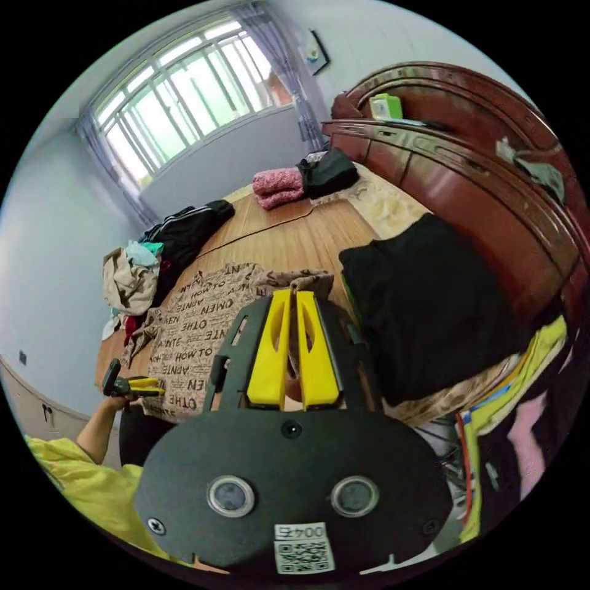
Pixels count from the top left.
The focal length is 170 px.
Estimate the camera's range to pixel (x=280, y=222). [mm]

830 millimeters.

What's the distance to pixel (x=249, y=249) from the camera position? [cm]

78.2 centimeters.

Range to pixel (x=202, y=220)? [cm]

94.2 centimeters.

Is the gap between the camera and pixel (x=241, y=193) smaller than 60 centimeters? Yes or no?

No.

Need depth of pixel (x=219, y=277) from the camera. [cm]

73.5 centimeters.

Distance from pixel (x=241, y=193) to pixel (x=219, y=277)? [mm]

995 millimeters.

